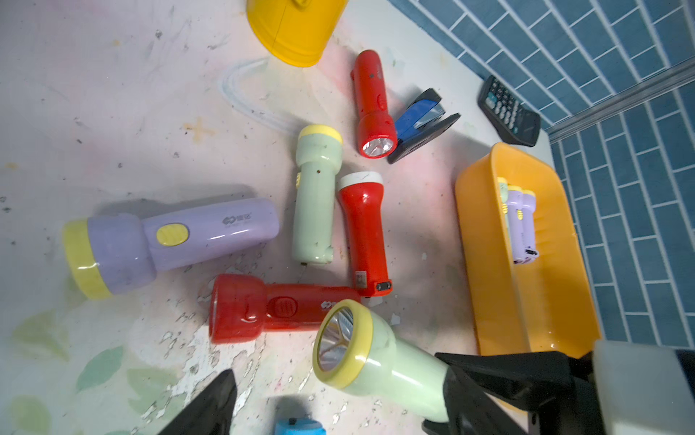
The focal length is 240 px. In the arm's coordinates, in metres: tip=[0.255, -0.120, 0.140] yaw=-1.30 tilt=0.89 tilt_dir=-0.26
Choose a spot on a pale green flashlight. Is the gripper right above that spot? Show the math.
Pale green flashlight: at (319, 145)
Where the gripper would land: (256, 336)
Gap right in the image ≈ 0.034 m
Gap up in the image ≈ 0.156 m
Image right, in the arm's axes = (cos(yaw), sin(yaw)) = (cos(-1.30), sin(-1.30)) = (0.267, -0.964)
Image up, in the arm's axes = (-sin(yaw), cos(yaw)) = (0.964, 0.267)
Move = gap right · image right + gap up · image up = 0.034 · (0.267, -0.964) + 0.156 · (0.964, 0.267) = (0.159, 0.009) m
New position = tip + move = (0.255, -0.120) + (0.159, 0.009) = (0.414, -0.111) m
Distance to move = √(0.159² + 0.009²) = 0.159 m
Lined up (within 0.02 m)? 0.159 ≥ 0.02, so no
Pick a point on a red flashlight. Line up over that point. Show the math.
Red flashlight: at (377, 138)
Where the gripper would land: (256, 336)
Gap right in the image ≈ 0.110 m
Gap up in the image ≈ 0.194 m
Image right, in the arm's axes = (cos(yaw), sin(yaw)) = (cos(-1.30), sin(-1.30)) = (0.267, -0.964)
Image up, in the arm's axes = (-sin(yaw), cos(yaw)) = (0.964, 0.267)
Move = gap right · image right + gap up · image up = 0.110 · (0.267, -0.964) + 0.194 · (0.964, 0.267) = (0.216, -0.054) m
New position = tip + move = (0.255, -0.120) + (0.216, -0.054) = (0.471, -0.174) m
Distance to move = √(0.216² + (-0.054)²) = 0.223 m
Lined up before the move (within 0.02 m)? 0.223 ≥ 0.02, so no
